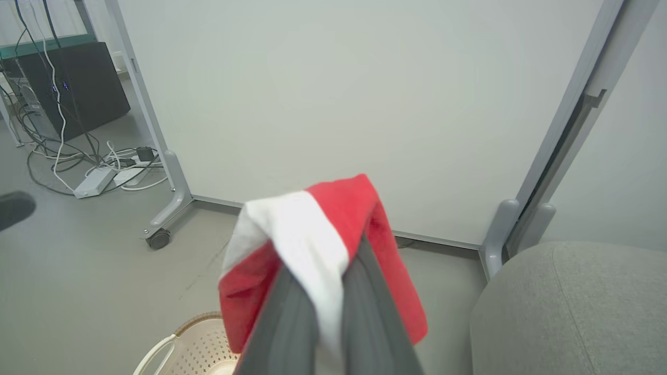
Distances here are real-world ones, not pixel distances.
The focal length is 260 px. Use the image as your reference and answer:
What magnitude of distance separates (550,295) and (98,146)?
5.825ft

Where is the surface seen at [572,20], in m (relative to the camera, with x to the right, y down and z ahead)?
(0.387, -0.271, 0.390)

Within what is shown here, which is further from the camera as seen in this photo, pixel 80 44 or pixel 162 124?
pixel 80 44

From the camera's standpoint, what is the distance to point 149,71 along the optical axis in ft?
2.092

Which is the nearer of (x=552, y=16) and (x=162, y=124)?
(x=552, y=16)

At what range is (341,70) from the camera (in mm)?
526

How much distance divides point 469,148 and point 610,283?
0.334 meters

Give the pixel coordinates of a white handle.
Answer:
(154, 351)

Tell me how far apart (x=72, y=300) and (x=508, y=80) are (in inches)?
44.00

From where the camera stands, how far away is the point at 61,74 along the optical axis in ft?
4.112

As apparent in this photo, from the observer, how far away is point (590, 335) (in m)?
0.249

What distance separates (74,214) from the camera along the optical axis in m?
0.892

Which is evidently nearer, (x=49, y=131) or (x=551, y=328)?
(x=551, y=328)

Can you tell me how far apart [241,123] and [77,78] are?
143.2 cm

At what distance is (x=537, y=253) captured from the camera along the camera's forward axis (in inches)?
14.60

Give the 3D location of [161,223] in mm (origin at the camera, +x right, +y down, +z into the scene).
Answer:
(-519, 108, 766)

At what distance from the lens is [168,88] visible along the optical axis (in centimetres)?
65.3

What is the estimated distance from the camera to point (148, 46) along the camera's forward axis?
1.967 ft
